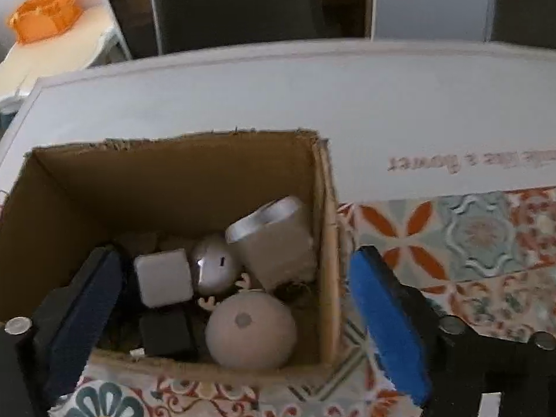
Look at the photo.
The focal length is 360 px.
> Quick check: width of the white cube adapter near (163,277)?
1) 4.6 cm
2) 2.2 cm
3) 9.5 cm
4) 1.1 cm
1
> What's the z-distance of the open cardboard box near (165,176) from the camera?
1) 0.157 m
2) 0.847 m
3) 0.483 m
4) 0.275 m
4
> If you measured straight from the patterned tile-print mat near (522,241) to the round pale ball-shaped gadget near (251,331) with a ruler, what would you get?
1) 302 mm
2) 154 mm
1
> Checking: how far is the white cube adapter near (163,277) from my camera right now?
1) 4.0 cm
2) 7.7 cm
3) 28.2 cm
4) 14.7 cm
3
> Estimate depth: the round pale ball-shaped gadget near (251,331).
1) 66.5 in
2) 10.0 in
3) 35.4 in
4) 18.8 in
2
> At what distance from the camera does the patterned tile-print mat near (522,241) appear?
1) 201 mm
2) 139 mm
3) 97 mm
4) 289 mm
4
